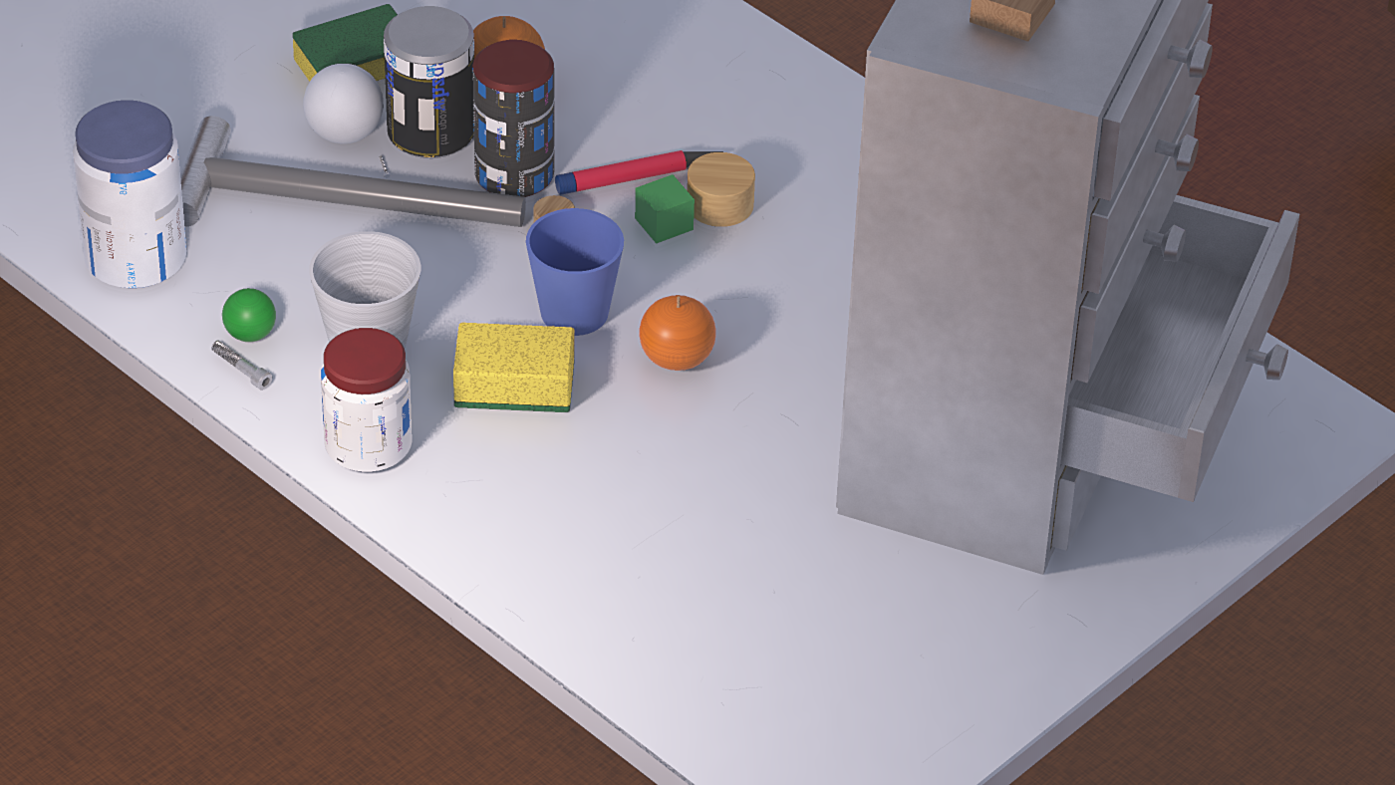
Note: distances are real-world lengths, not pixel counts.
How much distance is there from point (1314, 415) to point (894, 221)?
487 mm

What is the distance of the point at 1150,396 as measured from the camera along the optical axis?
313.8 cm

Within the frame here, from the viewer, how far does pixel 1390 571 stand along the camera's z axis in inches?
163.02

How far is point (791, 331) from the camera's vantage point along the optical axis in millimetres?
3331

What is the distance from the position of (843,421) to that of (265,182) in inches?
22.86

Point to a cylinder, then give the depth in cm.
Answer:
[721, 188], 340.0 cm

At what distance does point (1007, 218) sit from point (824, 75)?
667 millimetres

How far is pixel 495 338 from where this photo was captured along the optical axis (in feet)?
10.70

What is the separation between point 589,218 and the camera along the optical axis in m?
3.31

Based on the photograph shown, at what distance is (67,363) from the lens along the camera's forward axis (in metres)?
4.31

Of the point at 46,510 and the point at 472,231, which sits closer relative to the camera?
the point at 472,231

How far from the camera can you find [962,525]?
3143 mm

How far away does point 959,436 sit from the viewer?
308.1 centimetres

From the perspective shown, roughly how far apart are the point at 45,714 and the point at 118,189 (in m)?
0.85

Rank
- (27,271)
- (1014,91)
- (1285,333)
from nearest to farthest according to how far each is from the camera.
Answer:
(1014,91) → (27,271) → (1285,333)

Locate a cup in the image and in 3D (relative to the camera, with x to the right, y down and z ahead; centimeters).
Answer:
(366, 283), at (-26.4, -8.7, 331.2)

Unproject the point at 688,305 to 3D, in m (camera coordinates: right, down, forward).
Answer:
(-0.007, -0.069, 3.269)

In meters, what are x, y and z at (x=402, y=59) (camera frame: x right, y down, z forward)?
(-0.242, -0.272, 3.398)

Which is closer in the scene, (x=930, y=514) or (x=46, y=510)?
(x=930, y=514)
